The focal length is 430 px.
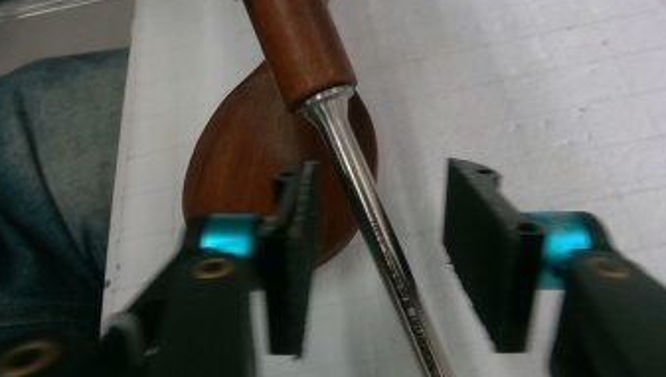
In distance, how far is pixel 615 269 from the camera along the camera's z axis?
6.6cm

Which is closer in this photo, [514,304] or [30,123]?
[514,304]

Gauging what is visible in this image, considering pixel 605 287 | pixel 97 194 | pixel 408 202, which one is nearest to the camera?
pixel 605 287

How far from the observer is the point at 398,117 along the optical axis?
17.8cm

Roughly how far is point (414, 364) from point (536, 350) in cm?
3.8

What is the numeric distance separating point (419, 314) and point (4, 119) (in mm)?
330

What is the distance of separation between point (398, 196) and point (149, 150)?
11.2cm

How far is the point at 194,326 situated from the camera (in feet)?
0.18

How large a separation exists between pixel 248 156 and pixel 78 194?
7.20 inches

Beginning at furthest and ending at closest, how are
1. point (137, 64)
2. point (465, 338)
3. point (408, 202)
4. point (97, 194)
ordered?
point (97, 194) > point (137, 64) > point (408, 202) > point (465, 338)

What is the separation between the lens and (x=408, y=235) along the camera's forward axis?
6.15 inches

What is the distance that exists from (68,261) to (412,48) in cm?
25.9

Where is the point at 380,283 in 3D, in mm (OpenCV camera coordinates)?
(17, 33, 151)

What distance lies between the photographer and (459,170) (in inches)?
3.60

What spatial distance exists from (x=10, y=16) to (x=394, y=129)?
1.63m

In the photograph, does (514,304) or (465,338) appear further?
(465,338)

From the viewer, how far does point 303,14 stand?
0.294ft

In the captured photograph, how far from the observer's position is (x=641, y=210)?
14.6cm

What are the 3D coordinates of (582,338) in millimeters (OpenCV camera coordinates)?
(36, 22, 62)

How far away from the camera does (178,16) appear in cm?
22.7

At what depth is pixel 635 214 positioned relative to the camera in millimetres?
146

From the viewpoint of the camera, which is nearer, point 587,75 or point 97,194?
point 587,75

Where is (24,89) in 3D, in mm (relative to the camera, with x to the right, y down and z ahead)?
(-218, -70, 303)
